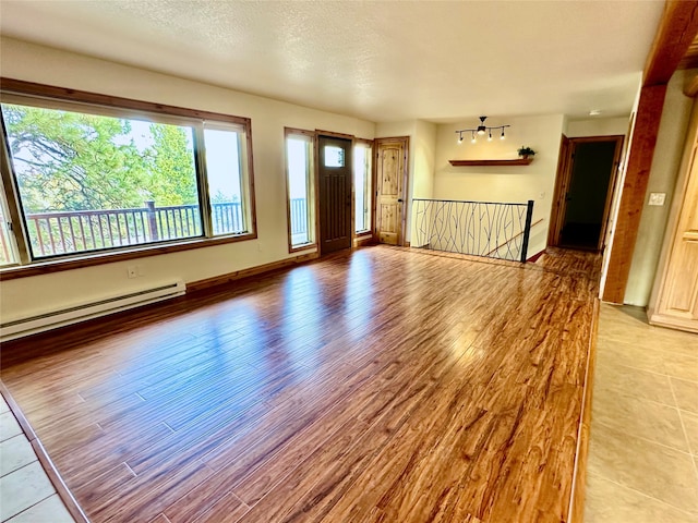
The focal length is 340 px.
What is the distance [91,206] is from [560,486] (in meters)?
4.40

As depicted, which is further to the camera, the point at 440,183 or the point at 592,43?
the point at 440,183

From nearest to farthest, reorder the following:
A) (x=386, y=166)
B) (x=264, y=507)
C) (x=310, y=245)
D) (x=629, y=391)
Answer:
(x=264, y=507) → (x=629, y=391) → (x=310, y=245) → (x=386, y=166)

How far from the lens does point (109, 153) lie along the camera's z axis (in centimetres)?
350

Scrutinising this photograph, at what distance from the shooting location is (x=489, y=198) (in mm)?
7035

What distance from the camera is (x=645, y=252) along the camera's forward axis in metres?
3.59

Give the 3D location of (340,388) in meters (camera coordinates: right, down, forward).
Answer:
(-0.06, 0.87, 2.33)

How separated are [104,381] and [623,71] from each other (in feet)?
17.5

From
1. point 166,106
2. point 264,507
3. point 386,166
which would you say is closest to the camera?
point 264,507

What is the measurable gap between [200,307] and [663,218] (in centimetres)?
493

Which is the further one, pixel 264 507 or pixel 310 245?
pixel 310 245

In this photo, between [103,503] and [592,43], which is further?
[592,43]

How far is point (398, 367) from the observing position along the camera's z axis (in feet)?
8.47

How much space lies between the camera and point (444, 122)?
7.05 metres

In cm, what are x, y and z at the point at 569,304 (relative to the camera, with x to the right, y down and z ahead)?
(249, 49, 385)

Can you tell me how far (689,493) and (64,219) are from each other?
4.94 m

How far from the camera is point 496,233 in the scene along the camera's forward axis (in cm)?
729

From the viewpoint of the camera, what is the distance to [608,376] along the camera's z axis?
8.16 ft

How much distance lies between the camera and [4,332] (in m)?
2.91

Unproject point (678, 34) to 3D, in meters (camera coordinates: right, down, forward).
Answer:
(2.09, -1.44, 2.16)

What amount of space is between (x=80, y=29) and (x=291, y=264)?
12.1 feet

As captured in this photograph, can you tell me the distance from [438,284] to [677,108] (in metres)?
2.93

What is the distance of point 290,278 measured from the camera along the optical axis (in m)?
4.86
